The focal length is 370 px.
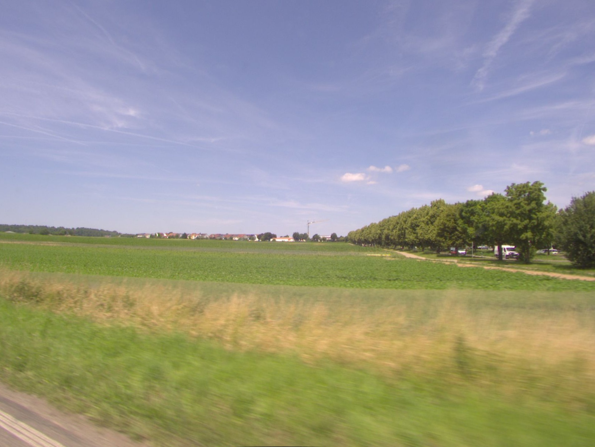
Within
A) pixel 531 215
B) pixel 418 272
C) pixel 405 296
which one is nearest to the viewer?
pixel 405 296

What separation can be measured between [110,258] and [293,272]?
30.1 meters

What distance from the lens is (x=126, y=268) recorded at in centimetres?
3366

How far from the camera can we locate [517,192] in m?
44.3

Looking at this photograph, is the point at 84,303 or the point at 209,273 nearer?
the point at 84,303

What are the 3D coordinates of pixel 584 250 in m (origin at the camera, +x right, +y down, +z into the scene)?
(25.80, 2.39, 34.33)

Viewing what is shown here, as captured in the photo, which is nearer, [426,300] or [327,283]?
[426,300]

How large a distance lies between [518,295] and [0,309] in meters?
17.4

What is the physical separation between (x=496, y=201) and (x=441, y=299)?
45122 mm

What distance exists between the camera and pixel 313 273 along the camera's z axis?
31560mm

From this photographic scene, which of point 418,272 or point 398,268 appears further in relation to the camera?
point 398,268

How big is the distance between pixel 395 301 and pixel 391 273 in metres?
18.4

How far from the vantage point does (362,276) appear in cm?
2835

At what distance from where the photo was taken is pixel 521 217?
44.9m

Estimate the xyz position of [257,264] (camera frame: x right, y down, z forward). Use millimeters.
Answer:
(-4677, 4604, 42114)

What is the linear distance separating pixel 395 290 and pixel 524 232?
32.9 meters

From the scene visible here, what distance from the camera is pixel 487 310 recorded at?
11952mm

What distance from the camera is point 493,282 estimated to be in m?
22.6

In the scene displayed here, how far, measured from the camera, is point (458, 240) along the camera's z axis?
221ft

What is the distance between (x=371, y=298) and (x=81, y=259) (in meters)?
43.8

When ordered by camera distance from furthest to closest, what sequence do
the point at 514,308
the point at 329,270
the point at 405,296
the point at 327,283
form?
the point at 329,270 > the point at 327,283 > the point at 405,296 > the point at 514,308

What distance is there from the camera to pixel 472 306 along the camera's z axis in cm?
1256

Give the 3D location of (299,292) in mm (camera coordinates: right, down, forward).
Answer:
(89, 3020, 16451)
